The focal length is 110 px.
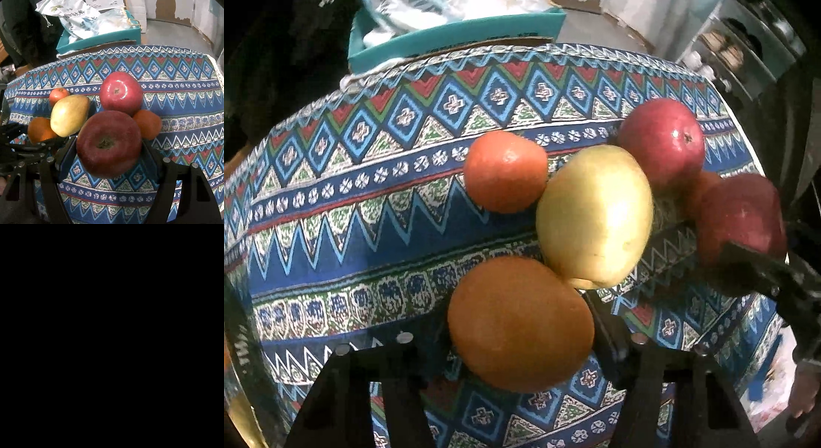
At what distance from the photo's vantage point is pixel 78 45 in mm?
345

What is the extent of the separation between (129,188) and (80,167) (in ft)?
0.308

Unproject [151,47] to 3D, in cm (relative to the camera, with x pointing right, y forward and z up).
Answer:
(9.6, 20.7, 15.4)

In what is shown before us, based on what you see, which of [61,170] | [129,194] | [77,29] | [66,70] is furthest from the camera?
[77,29]

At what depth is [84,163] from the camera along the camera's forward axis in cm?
8.3

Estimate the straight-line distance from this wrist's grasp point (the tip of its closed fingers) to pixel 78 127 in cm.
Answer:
6.0

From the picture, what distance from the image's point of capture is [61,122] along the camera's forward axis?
0.483 feet

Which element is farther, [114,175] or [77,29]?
[77,29]

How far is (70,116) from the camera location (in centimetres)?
14.9

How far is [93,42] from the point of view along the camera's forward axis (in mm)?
340

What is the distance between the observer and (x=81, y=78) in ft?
0.752

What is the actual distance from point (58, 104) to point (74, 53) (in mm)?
329

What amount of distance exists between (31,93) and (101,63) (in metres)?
0.219

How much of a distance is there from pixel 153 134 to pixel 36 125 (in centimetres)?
19.1

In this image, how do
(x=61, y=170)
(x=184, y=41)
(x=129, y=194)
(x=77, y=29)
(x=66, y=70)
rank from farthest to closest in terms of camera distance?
(x=184, y=41), (x=77, y=29), (x=66, y=70), (x=129, y=194), (x=61, y=170)

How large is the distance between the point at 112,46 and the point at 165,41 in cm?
75.4

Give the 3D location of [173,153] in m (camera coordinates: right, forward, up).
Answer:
(0.102, 0.147, -0.068)

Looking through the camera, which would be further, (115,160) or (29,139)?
(29,139)

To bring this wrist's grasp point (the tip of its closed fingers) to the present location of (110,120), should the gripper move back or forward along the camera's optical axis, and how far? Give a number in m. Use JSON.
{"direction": "back", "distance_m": 0.041}

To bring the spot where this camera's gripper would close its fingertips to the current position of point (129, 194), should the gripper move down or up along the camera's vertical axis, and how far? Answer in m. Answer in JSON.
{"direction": "down", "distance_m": 0.098}

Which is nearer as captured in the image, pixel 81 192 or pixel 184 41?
pixel 81 192

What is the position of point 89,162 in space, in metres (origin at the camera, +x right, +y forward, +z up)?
(-0.019, 0.081, -0.043)

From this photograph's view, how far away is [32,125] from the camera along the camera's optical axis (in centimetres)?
15.2

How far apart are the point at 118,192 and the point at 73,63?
29.2cm

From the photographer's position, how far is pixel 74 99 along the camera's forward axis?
15.7 cm

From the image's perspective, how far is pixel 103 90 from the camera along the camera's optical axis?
154 mm

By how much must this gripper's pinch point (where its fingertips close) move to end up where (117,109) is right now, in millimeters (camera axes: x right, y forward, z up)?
(11, 23, 39)
